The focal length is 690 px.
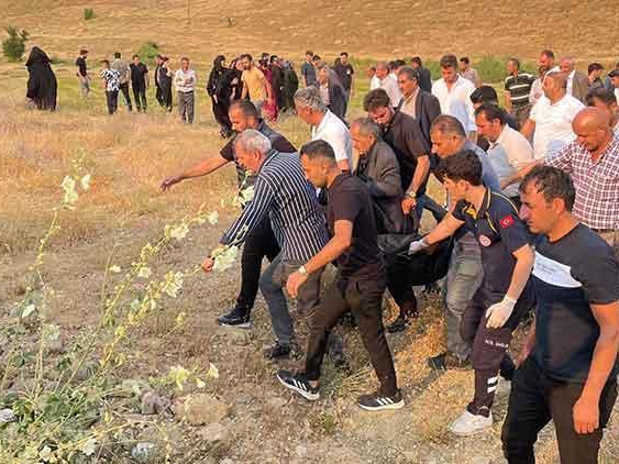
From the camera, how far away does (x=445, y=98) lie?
7868 millimetres

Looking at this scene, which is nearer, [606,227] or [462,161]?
[462,161]

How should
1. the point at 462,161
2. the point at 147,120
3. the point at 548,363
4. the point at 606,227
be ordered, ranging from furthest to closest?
the point at 147,120, the point at 606,227, the point at 462,161, the point at 548,363

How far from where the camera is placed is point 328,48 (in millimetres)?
49929

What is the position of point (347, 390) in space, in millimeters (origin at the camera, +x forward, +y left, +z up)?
(4502, -252, -1042)

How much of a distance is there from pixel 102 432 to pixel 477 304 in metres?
2.42

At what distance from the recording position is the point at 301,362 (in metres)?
4.88

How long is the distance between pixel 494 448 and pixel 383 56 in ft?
144

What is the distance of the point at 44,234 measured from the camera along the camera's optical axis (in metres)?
7.29

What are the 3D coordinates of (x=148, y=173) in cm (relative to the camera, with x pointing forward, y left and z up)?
(1011, 236, 86)

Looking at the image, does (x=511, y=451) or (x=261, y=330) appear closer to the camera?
(x=511, y=451)

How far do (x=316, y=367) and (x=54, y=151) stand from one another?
8.33 metres

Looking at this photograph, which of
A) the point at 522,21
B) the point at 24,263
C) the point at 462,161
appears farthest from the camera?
the point at 522,21

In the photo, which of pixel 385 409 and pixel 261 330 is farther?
pixel 261 330

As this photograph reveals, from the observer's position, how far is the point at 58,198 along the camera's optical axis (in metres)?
8.99

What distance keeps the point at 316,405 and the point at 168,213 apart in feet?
15.0

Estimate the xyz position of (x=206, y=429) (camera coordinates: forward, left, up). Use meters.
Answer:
(4.09, 0.62, -1.18)

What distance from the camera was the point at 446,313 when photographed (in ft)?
15.3

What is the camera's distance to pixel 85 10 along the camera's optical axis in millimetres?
71984

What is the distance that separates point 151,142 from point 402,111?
23.4 ft

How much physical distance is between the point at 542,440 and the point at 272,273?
6.53 feet

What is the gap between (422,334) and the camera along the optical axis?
5.24 m

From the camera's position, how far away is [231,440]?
13.1 ft
